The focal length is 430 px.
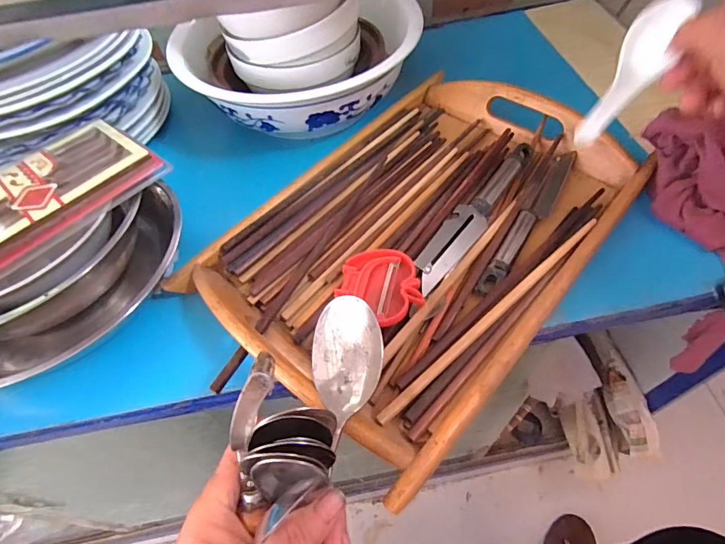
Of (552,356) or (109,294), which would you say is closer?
(109,294)

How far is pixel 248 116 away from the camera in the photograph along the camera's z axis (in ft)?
1.412

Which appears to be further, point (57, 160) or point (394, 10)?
point (394, 10)

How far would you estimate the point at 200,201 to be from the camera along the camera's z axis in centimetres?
61.7

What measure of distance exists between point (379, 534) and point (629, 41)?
83.0 cm

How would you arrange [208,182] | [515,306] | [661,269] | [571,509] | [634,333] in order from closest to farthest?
[515,306] < [661,269] < [208,182] < [634,333] < [571,509]

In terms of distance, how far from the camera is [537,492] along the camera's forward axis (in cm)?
81.2

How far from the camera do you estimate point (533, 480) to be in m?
0.821

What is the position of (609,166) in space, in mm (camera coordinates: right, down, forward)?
(226, -96, 396)

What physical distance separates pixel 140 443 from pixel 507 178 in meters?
0.654

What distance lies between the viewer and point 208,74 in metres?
0.462

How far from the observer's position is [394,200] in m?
0.388

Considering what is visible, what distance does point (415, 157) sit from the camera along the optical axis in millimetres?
420

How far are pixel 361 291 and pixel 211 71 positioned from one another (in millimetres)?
320

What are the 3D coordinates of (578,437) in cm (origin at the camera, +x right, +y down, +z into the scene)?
(36.3, 27.9, 72.9)

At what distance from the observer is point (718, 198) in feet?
1.181

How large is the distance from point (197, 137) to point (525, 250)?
0.459 metres

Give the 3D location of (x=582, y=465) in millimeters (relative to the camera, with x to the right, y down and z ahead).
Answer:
(364, 319, 717)

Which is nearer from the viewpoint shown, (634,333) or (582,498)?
(634,333)

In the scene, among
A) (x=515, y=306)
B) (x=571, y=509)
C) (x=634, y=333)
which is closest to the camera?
(x=515, y=306)

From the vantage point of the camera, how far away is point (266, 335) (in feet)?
1.044

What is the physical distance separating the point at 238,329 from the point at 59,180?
200 millimetres

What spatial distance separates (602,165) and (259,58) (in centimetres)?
34.0
